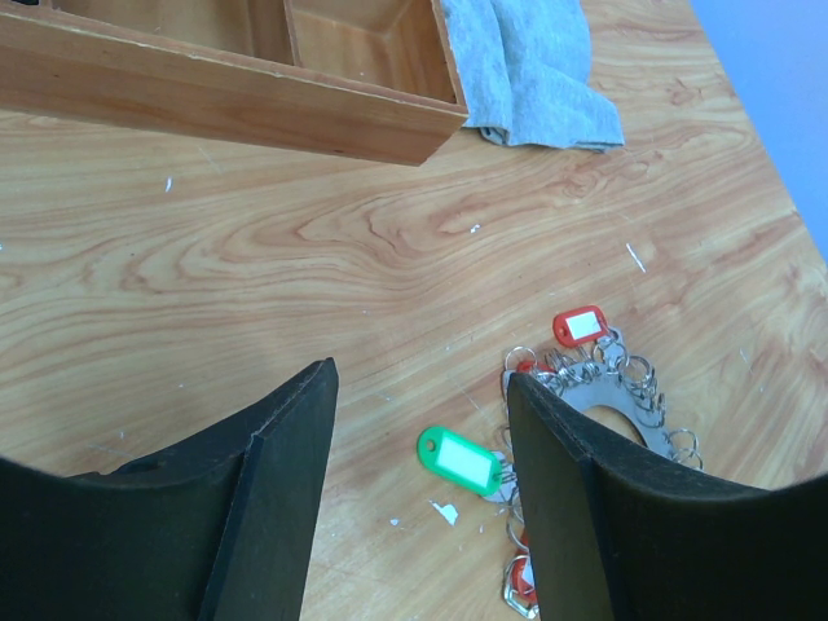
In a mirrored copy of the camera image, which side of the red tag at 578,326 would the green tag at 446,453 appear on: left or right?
right
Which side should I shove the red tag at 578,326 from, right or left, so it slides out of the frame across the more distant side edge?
right
